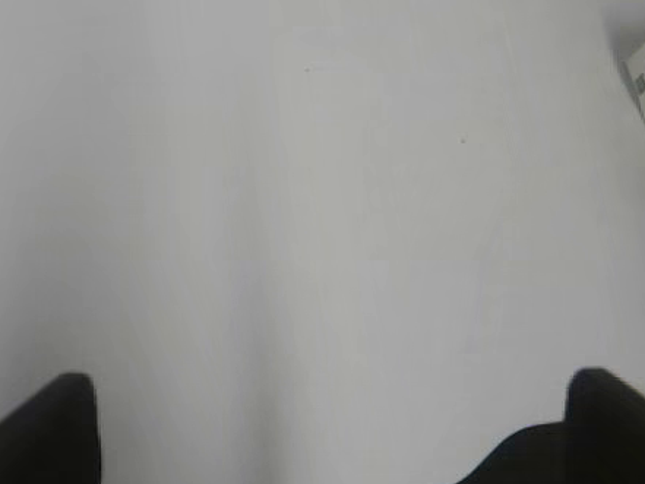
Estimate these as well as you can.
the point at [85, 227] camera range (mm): 401
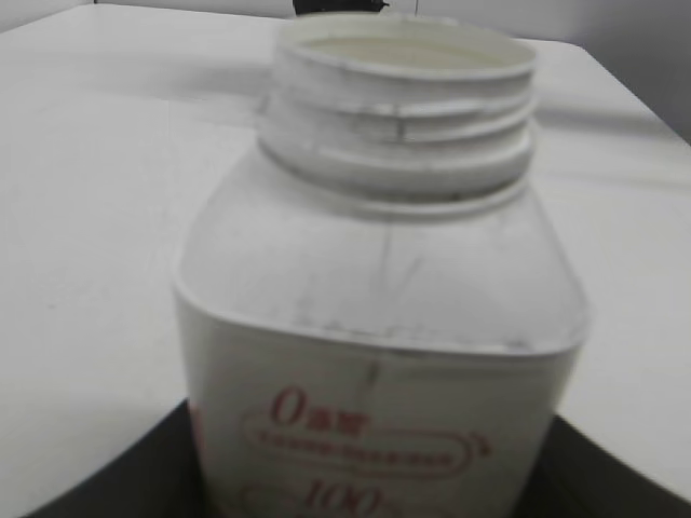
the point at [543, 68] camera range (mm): 525
